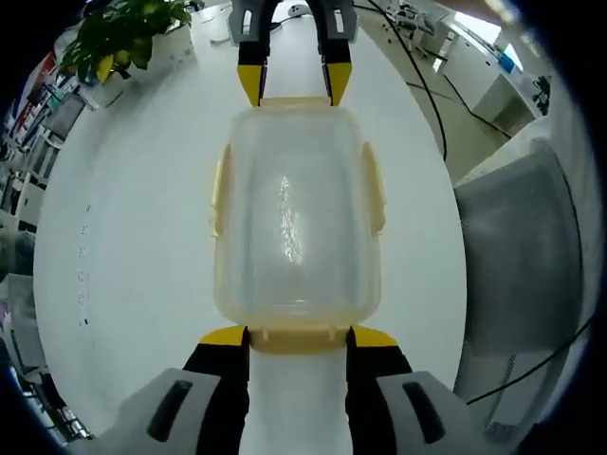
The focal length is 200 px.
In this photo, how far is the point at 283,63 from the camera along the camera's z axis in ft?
0.887

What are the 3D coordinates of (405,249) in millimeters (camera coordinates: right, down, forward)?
(113, 16, 196)

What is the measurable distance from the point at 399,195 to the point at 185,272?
0.257m

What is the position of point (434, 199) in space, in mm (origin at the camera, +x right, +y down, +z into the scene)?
(169, -44, 209)

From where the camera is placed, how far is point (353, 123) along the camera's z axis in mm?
231

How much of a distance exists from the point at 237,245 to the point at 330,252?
77mm

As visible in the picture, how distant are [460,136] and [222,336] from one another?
202.9cm

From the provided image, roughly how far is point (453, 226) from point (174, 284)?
34.5 centimetres

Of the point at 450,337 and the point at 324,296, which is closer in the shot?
the point at 324,296

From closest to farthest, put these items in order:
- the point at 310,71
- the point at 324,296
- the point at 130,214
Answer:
the point at 324,296 < the point at 130,214 < the point at 310,71

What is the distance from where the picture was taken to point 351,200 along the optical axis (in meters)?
0.172

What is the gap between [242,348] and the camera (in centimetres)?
8.3

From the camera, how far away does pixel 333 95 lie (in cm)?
14.0

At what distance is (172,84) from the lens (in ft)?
0.900

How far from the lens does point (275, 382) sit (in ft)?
0.546

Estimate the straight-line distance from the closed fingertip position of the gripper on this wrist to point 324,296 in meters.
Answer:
0.032

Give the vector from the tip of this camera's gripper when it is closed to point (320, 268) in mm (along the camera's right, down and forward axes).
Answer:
(17, -24, 29)

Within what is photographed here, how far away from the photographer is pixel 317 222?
16.5 cm

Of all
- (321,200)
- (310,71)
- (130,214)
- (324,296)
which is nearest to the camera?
(324,296)

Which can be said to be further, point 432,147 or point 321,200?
point 432,147

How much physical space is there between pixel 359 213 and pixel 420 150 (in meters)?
0.163

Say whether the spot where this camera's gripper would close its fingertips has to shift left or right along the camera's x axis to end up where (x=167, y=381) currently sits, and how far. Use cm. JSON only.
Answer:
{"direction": "left", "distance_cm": 4.5}

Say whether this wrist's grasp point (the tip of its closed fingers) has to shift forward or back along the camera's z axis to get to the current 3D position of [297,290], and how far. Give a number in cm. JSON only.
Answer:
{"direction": "forward", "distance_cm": 2.5}

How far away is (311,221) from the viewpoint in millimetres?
165

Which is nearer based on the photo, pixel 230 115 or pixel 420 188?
pixel 420 188

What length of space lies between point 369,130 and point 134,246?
0.350 meters

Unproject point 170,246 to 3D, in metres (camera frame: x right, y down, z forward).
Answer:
(-0.152, 0.014, 0.198)
